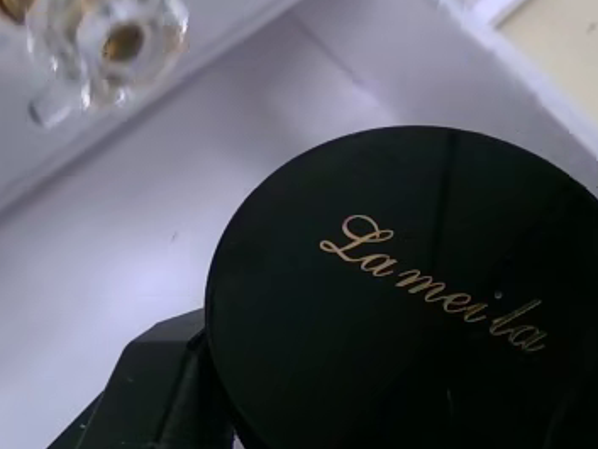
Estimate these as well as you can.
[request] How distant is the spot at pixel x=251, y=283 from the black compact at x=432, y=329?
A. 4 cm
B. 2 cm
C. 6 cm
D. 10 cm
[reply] B
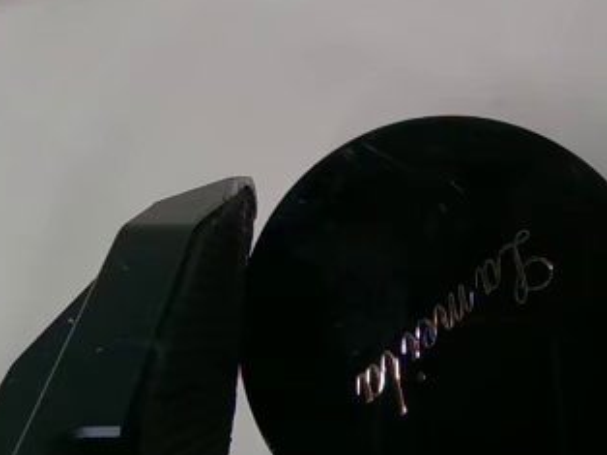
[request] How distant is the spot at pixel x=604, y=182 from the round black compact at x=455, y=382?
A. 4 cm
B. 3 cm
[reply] B
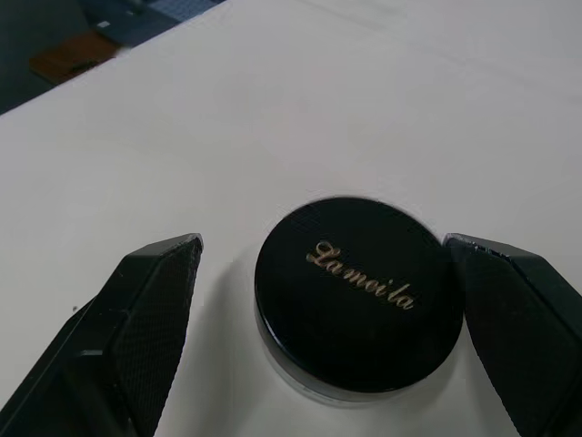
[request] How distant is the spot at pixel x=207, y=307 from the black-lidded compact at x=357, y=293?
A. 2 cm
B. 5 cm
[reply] B
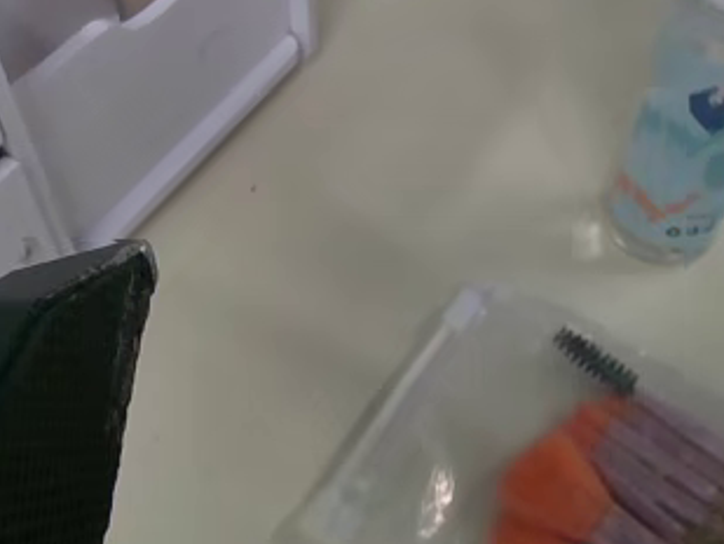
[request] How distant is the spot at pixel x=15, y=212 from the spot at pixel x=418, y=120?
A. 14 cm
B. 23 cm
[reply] A
